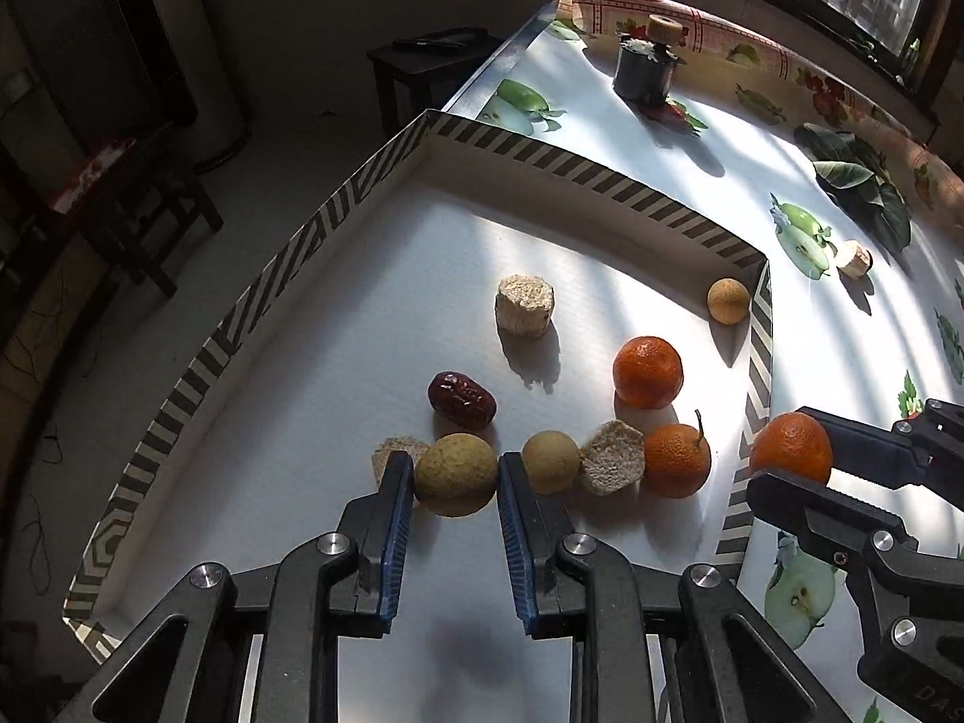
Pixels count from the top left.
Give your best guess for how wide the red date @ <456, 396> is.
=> 18 mm
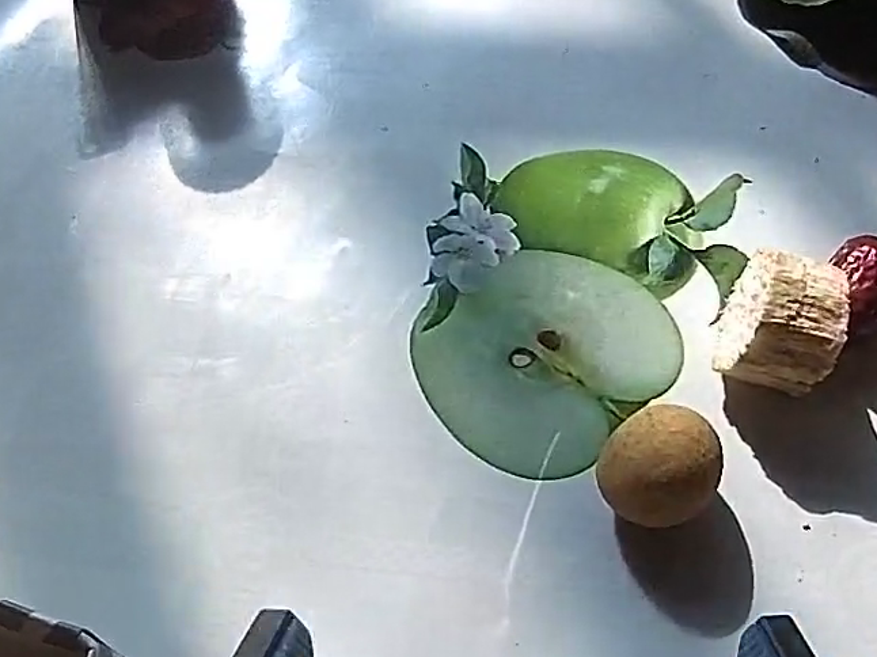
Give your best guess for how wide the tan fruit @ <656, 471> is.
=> 25 mm
